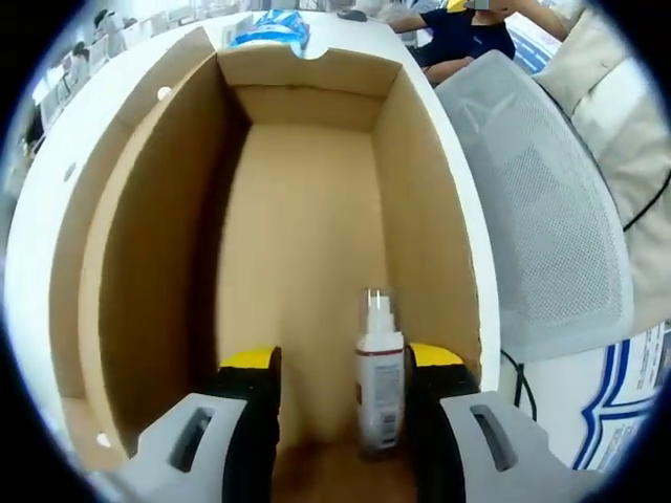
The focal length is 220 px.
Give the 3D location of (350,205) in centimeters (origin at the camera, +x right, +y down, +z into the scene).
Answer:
(0.6, -3.5, 17.6)

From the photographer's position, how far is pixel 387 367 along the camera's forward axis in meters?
0.116

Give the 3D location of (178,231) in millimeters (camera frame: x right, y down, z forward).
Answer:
(-102, -11, 109)

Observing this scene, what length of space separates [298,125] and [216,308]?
179mm

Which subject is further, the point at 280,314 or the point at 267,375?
the point at 280,314

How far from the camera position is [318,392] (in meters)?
0.127

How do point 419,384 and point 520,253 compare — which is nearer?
point 419,384

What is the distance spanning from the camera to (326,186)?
17.8 cm

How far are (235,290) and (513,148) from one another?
1.222 ft

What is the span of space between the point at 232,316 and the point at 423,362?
0.393ft

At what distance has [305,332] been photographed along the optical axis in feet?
0.455

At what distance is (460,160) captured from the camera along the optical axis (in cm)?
9.8

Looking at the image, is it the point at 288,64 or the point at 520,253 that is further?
the point at 520,253

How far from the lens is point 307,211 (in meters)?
0.167

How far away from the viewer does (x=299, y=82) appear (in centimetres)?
14.3

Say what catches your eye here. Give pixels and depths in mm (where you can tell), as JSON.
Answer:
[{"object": "open cardboard shoe box", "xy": [135, 262]}, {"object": "small spray bottle", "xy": [379, 381], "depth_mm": 112}]

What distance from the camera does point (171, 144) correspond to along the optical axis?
89 millimetres

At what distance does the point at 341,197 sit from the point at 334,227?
0.028 m
